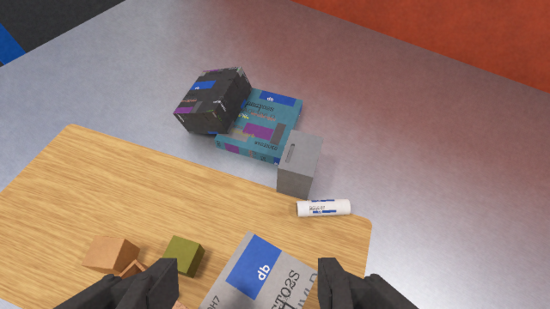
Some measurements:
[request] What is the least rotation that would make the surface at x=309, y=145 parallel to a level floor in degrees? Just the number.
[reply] 0
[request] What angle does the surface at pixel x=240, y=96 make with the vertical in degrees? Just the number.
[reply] 22
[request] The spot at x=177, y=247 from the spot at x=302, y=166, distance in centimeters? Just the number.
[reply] 17
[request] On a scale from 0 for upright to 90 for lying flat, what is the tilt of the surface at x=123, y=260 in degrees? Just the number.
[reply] 0
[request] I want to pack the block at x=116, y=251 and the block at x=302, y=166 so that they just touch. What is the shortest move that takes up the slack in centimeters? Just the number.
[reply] 19
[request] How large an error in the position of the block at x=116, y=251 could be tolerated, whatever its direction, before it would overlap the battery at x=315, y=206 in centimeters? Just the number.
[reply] 20
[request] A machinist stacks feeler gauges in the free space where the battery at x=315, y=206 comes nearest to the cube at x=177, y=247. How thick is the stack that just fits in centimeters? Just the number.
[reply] 13
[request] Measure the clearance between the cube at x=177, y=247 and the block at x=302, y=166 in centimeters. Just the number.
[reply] 12
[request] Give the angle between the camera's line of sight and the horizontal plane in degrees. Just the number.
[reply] 57
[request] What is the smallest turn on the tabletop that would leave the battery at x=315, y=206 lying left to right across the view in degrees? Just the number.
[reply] 3
